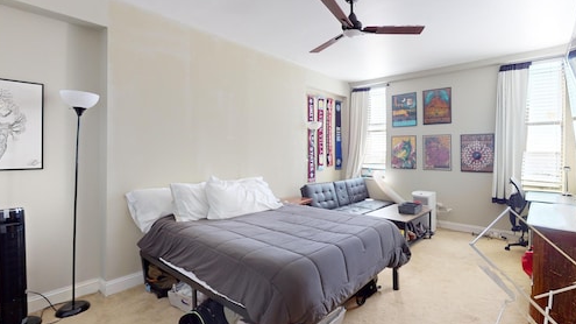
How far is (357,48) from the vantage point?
3961 mm

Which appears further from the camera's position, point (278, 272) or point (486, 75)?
point (486, 75)

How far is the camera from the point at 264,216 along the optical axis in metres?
3.12

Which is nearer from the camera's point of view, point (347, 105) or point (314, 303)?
point (314, 303)

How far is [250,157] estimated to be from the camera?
422 centimetres

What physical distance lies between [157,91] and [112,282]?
1921 mm

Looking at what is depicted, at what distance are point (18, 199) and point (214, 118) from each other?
1.92 m

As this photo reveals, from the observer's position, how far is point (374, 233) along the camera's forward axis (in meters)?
2.50

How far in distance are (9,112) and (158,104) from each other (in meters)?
1.14

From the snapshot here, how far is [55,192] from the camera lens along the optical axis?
9.44 feet

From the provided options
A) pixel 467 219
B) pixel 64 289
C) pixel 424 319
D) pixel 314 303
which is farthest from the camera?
pixel 467 219

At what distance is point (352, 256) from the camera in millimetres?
2181

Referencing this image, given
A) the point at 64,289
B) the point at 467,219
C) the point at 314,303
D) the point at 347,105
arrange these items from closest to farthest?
the point at 314,303 → the point at 64,289 → the point at 467,219 → the point at 347,105

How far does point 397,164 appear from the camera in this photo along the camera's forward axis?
17.8 feet

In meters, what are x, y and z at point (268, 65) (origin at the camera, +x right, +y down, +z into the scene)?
(-0.27, -1.42, 4.40)

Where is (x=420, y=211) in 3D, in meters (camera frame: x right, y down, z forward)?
(1.94, 0.71, 4.25)

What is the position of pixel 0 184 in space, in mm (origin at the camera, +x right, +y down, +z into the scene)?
(-2307, 175, 2629)

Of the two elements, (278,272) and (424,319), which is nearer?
(278,272)

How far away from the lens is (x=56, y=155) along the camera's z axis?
113 inches

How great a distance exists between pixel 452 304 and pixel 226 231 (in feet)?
6.70

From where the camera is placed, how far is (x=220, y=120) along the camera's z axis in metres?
3.84

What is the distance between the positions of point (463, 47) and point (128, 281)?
4.80 meters

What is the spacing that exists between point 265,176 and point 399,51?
2.60 m
